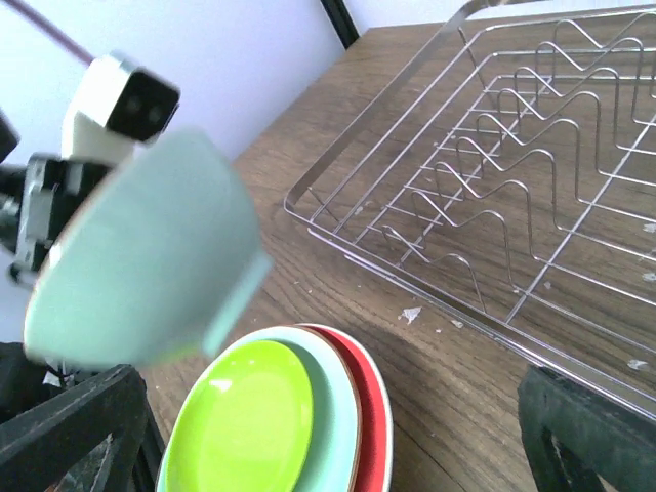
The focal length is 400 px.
What's the z-distance of pixel (x=550, y=282) from the camera?
[A] 8.0 inches
[B] 12.2 inches
[C] 18.7 inches
[D] 5.2 inches
Answer: B
Hey, which is nearer the camera, pixel (x=543, y=31) or pixel (x=376, y=73)?
[A] pixel (x=376, y=73)
[B] pixel (x=543, y=31)
Answer: B
Find the distance between pixel (x=536, y=95) and the camera.
[A] 17.0 inches
[B] 8.4 inches
[C] 4.2 inches
Answer: A
At what distance from the camera does pixel (x=357, y=239) appear?
[A] 42.4 inches
[B] 27.2 inches
[C] 17.4 inches
[D] 11.2 inches
Answer: C
Next: pixel (x=30, y=105) or pixel (x=52, y=236), which is closer to the camera?
[A] pixel (x=52, y=236)
[B] pixel (x=30, y=105)
Answer: A
Between pixel (x=543, y=31) and pixel (x=30, y=105), what's the distance?
[A] 60.1 inches
[B] 126.2 inches
[C] 265.1 inches
[D] 28.6 inches
Answer: D
